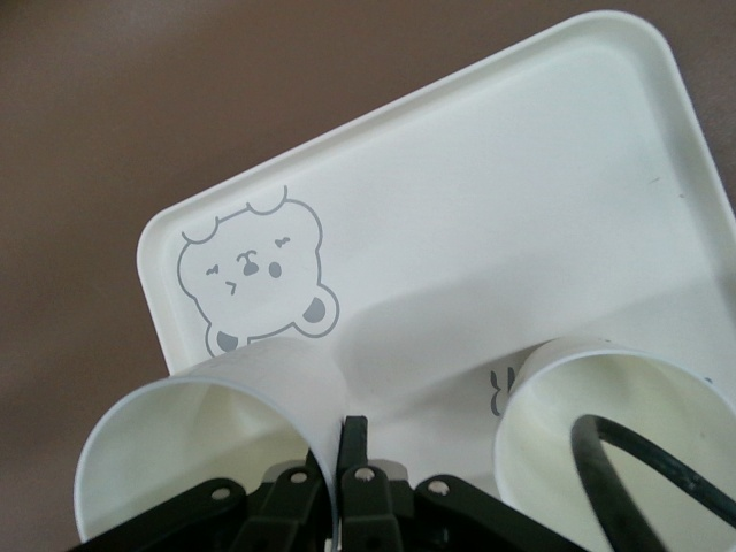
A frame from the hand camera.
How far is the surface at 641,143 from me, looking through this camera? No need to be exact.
21 centimetres.
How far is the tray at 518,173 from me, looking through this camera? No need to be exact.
22 centimetres.
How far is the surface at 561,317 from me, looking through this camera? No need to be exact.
22 centimetres.
